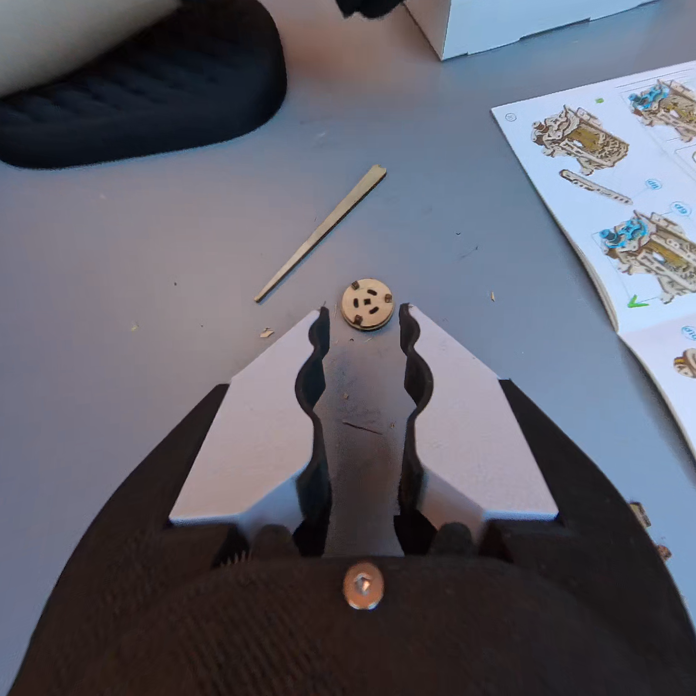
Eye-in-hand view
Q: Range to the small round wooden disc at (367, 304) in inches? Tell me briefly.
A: The depth is 6.5 in.
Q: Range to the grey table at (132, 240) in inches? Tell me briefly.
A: The depth is 7.7 in.
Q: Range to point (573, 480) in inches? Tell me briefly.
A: The depth is 2.6 in.
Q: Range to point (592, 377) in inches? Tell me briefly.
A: The depth is 6.0 in.
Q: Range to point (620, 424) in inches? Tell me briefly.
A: The depth is 5.8 in.
